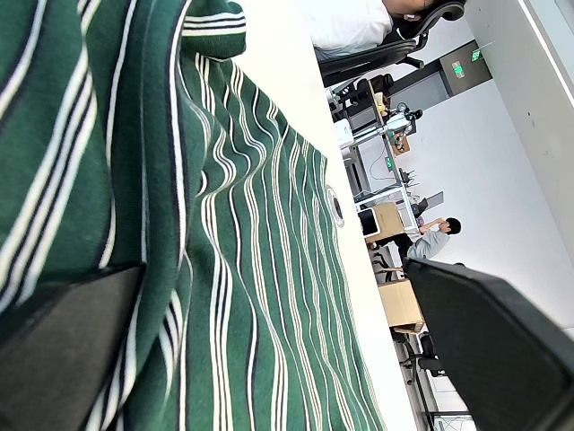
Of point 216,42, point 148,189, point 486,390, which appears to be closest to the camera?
point 486,390

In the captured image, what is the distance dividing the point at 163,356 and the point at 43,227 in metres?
0.04

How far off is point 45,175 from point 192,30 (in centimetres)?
12.7

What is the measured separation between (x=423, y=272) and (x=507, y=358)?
0.112ft

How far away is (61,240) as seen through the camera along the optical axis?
2.68 inches

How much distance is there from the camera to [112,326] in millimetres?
65

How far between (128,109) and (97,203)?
3.8 centimetres

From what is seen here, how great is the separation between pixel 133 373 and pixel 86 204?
0.150 feet

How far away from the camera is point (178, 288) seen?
77 millimetres

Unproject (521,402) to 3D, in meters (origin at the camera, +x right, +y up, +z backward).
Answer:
(0.046, -0.032, -0.052)

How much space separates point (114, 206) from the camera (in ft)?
0.28

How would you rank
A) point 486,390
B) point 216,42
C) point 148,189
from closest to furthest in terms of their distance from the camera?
point 486,390 < point 148,189 < point 216,42

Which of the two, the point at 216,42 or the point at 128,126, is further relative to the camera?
the point at 216,42

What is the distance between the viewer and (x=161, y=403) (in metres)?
0.07

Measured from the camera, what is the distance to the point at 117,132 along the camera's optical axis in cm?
9.2

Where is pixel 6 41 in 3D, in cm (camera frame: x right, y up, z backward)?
(-6.9, 4.8, -6.4)

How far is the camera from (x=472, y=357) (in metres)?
0.07

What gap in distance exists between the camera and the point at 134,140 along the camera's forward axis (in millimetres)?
92

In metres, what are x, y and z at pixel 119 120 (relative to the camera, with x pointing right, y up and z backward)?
(-0.055, 0.039, -0.092)

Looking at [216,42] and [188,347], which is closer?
[188,347]

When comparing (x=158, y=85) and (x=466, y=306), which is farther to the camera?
(x=158, y=85)

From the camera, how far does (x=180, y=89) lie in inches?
3.98

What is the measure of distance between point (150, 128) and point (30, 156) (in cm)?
3.6
